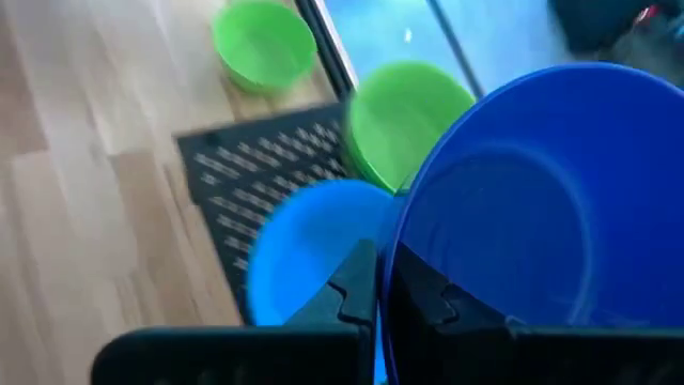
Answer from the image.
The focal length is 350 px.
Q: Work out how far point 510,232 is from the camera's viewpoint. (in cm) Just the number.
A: 14.8
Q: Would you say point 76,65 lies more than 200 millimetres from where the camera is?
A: yes
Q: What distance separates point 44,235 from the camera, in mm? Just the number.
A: 311
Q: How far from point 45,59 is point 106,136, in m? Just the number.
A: 0.101
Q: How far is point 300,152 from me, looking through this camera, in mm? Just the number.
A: 283
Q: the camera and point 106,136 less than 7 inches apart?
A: no
